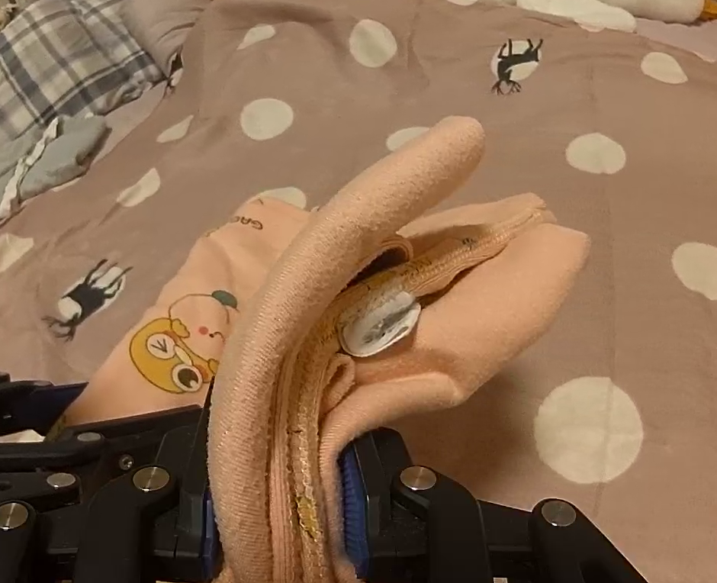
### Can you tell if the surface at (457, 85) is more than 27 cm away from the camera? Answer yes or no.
Yes

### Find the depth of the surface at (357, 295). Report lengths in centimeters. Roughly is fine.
Approx. 10 cm

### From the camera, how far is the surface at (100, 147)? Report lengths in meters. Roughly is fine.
Approx. 0.66 m

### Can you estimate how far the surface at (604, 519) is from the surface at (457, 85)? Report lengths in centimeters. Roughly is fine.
Approx. 51 cm

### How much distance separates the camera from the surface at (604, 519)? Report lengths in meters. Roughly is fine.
Approx. 0.19 m

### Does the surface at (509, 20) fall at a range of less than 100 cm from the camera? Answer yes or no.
Yes

